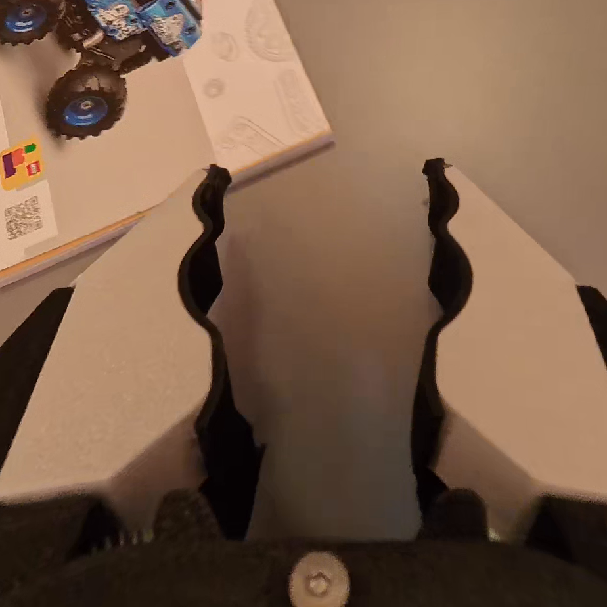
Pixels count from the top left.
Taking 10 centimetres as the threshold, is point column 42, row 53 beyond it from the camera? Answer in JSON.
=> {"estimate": true}
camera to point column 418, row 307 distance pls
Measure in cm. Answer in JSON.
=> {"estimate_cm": 15.5}
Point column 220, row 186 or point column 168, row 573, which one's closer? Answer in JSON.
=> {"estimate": "point column 168, row 573"}
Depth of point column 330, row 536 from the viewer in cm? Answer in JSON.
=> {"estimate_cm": 15.4}
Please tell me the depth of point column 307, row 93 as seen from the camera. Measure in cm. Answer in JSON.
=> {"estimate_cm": 16.9}
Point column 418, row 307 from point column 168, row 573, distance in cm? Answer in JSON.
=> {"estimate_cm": 11.3}
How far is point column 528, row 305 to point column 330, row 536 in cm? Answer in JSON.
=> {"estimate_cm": 9.6}
